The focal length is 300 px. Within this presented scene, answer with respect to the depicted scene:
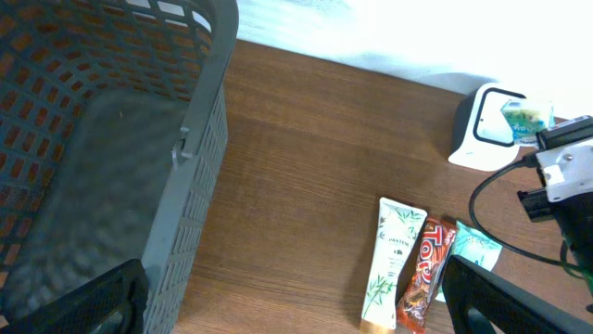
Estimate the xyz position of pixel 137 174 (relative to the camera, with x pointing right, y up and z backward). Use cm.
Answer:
(-24.9, -1.0, -46.3)

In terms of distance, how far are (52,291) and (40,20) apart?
35.2cm

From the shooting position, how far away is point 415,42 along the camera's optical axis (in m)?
0.48

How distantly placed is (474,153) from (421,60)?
0.18 meters

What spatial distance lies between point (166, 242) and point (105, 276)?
14.3cm

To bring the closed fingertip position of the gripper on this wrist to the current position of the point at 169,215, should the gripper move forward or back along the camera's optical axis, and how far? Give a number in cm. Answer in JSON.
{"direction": "forward", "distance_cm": 12.3}

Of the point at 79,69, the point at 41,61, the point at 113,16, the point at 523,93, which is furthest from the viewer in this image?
the point at 523,93

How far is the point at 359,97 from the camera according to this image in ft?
1.82

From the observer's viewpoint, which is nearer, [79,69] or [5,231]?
[5,231]

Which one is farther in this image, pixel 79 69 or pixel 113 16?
pixel 79 69

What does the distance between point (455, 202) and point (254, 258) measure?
35.4 centimetres

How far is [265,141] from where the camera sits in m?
0.52

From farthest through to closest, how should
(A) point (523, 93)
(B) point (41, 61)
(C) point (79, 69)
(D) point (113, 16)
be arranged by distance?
(A) point (523, 93), (C) point (79, 69), (B) point (41, 61), (D) point (113, 16)

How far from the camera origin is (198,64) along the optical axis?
378 millimetres

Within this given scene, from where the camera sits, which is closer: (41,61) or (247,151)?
(41,61)

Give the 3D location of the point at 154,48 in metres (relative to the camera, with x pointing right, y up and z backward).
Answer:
(-0.179, 0.148, -0.370)

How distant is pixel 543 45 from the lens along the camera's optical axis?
428mm

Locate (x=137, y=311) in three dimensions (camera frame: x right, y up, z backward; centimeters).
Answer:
(-4.9, -4.4, -9.1)

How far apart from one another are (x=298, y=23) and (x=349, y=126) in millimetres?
195

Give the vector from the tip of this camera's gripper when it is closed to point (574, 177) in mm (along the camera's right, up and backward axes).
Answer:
(267, 25, -192)

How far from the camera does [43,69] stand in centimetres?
37.8

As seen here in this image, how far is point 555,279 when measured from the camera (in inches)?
19.57

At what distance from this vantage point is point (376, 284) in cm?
45.5

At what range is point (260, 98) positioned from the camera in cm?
54.3

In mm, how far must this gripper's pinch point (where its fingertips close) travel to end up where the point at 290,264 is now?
399

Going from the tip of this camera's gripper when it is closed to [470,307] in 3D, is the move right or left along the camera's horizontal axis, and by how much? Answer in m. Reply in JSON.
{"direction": "right", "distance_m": 0.047}

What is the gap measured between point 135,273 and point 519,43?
550mm
